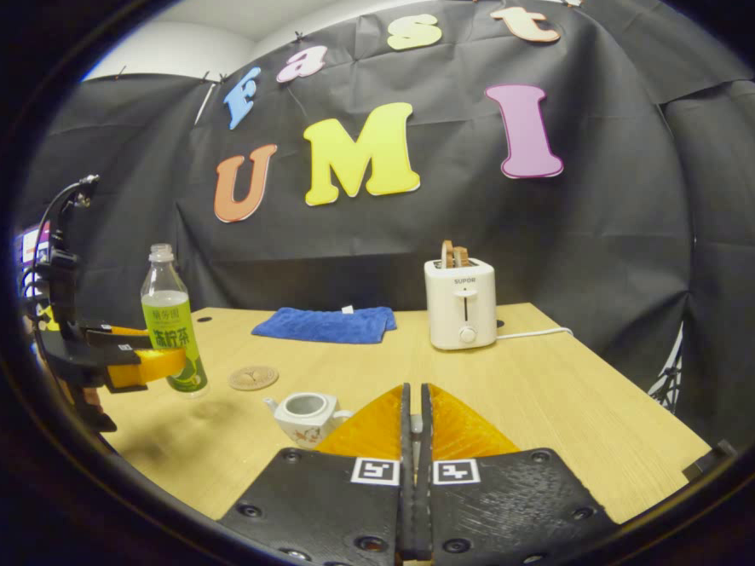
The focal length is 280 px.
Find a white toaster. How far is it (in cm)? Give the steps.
Position in the image: (460, 314)
Edge pixels: (427, 305), (495, 301)
Apparent span = √((495 - 427)² + (305 - 301)²) = 68 px
Physical span ≈ 12.4 cm
Distance = focal length × physical span / apparent span = 280 × 12.4 / 68 = 51.1 cm
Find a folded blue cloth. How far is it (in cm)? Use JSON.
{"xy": [328, 325], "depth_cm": 65.2}
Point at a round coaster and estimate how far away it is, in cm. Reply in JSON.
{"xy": [253, 377], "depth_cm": 40.0}
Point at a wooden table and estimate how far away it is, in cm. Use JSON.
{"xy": [554, 395], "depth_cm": 30.8}
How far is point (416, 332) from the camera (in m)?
0.62
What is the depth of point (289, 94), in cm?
75.8
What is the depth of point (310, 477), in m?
0.06
